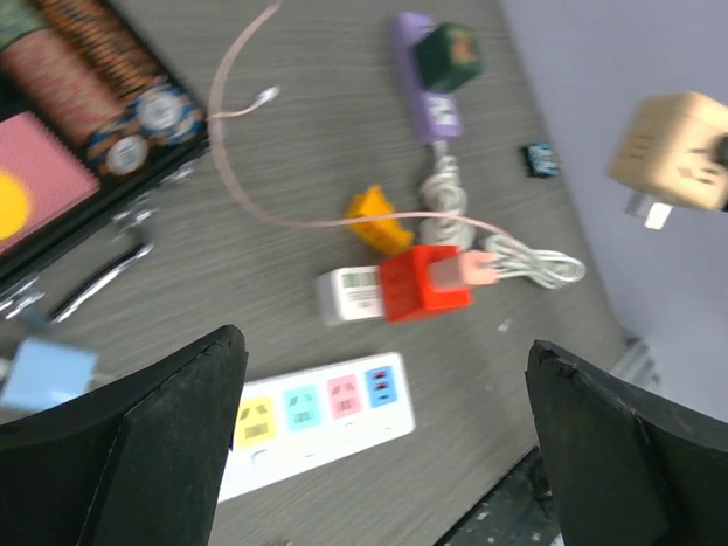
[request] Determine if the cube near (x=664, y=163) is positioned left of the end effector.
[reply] no
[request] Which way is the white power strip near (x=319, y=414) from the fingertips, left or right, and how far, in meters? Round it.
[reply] left by 0.06 m
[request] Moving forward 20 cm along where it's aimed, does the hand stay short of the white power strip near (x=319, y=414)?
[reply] no
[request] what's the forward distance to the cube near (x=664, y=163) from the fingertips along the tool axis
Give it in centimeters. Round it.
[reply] ~16 cm
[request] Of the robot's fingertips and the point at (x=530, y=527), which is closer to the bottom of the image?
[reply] the point at (x=530, y=527)
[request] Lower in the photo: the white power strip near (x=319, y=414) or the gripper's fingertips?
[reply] the white power strip near (x=319, y=414)
